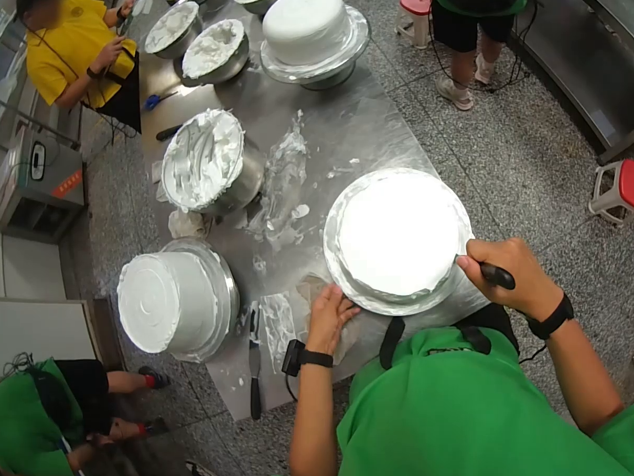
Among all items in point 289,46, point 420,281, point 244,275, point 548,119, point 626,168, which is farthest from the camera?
point 548,119

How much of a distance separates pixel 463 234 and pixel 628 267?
1.346 meters

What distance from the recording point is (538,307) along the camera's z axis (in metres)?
0.308

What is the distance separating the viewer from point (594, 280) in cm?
111.1

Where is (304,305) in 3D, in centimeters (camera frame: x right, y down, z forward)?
(-3.3, 15.6, 74.6)

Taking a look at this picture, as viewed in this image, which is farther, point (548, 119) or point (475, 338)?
point (548, 119)

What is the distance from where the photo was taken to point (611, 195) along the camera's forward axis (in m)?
0.998

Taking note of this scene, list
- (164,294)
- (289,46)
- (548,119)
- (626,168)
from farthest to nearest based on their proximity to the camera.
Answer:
1. (548,119)
2. (626,168)
3. (289,46)
4. (164,294)

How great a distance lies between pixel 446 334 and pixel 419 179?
310mm

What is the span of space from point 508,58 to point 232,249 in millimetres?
1681

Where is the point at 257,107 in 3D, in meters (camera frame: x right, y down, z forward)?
(-0.192, -0.379, 0.891)

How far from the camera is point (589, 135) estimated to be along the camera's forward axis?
1143 millimetres

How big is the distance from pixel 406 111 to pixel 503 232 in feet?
2.530

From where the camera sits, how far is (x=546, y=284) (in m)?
0.312

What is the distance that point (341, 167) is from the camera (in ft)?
2.540

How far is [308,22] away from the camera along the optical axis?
0.588 m

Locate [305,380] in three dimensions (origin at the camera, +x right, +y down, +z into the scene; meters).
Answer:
(-0.029, 0.248, 0.530)

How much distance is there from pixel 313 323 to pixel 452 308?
329 millimetres

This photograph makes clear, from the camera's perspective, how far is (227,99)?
0.941 m

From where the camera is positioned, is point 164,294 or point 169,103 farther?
point 169,103

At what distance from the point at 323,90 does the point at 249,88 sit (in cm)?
25.9

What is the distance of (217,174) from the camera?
0.639 m
